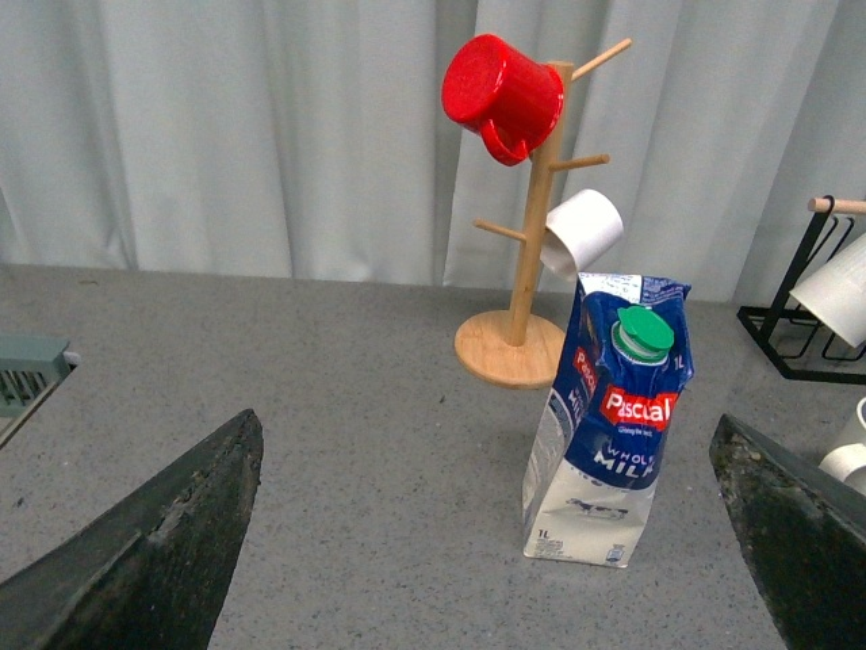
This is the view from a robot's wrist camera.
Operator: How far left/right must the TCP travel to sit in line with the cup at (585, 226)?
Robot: right 13.5 centimeters
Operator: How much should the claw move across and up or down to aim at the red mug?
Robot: right 4.2 centimeters, up 2.1 centimeters
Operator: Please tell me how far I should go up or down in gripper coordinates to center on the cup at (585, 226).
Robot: down 10.0 centimeters
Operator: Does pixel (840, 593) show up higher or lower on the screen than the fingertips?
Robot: lower
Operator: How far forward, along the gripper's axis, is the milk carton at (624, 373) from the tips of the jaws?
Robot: approximately 15.8 centimeters
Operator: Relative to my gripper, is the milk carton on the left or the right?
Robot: right
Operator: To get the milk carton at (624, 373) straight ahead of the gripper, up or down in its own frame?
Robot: down
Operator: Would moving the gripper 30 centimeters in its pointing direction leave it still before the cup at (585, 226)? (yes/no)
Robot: yes
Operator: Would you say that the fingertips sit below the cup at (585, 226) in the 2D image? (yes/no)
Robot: yes
